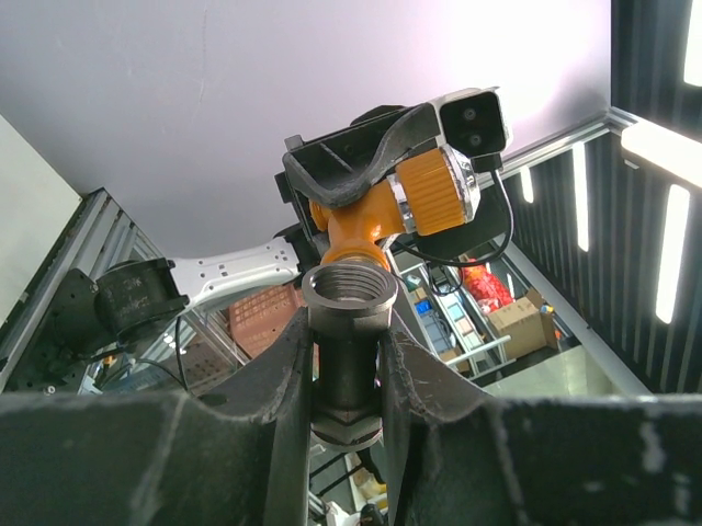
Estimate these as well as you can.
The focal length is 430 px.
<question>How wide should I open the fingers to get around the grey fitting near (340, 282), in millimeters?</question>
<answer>23 millimeters</answer>
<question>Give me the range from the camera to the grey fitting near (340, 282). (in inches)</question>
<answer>4.9 inches</answer>
